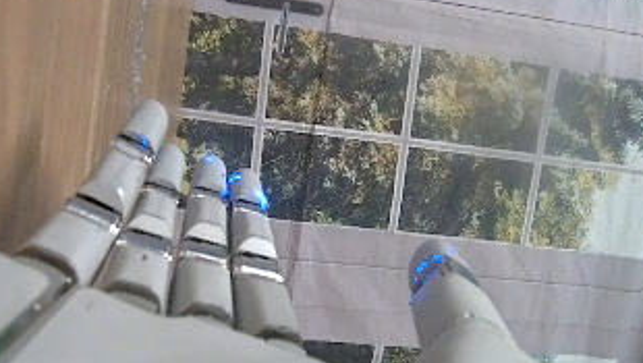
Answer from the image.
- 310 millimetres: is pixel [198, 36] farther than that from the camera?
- Yes.
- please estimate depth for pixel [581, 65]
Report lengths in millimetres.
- Approx. 673 millimetres.
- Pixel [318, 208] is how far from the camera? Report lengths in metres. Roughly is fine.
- Approx. 0.62 metres.
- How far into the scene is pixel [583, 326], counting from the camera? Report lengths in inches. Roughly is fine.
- Approx. 28 inches.
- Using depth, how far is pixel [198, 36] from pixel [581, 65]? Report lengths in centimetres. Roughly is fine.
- Approx. 52 centimetres.
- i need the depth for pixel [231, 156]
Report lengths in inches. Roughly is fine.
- Approx. 23 inches.
